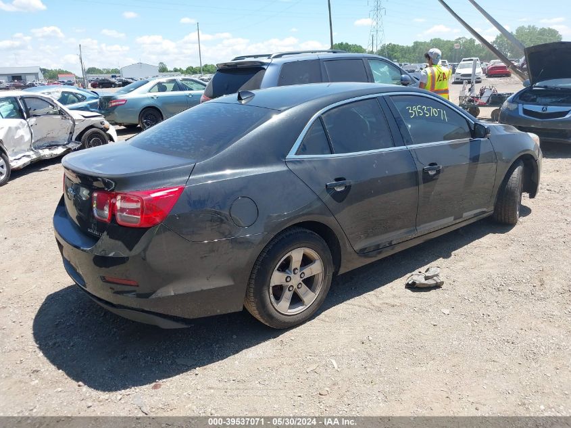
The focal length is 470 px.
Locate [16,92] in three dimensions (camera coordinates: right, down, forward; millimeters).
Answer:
(-5298, -2383, 9219)

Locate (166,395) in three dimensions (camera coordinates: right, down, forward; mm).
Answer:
(-702, 1070, 2764)

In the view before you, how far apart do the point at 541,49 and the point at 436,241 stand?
7.10 m

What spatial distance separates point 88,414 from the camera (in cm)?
261

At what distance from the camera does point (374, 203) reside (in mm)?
3650

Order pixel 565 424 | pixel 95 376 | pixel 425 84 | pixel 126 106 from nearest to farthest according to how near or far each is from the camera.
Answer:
pixel 565 424 → pixel 95 376 → pixel 425 84 → pixel 126 106

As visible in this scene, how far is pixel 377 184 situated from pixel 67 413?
8.45ft

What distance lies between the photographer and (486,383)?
110 inches

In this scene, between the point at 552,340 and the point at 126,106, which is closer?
the point at 552,340

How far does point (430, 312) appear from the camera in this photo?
3.59m

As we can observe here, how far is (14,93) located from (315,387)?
357 inches

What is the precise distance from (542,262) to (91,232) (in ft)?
12.8

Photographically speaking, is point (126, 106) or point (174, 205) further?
point (126, 106)

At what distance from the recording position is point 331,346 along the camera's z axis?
10.5 ft

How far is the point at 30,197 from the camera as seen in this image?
23.8 ft

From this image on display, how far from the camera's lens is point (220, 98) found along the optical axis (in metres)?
4.23

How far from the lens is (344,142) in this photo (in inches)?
141

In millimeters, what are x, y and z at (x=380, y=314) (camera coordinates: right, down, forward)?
(729, 765, 3578)

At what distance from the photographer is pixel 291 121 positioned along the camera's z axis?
337cm

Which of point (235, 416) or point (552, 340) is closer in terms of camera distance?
point (235, 416)

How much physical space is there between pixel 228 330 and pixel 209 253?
84 cm

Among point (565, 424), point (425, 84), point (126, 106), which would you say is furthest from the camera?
point (126, 106)

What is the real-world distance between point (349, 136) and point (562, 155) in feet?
23.7
